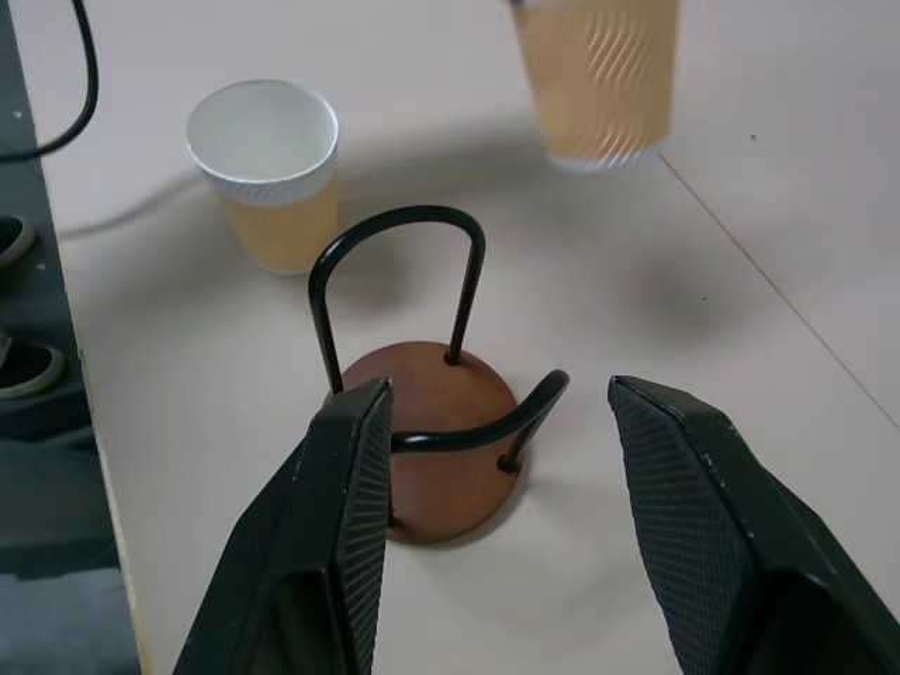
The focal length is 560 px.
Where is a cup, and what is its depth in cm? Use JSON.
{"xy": [260, 134], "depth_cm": 30.0}
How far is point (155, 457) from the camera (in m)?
0.275
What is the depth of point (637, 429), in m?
0.092
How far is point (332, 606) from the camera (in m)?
0.062
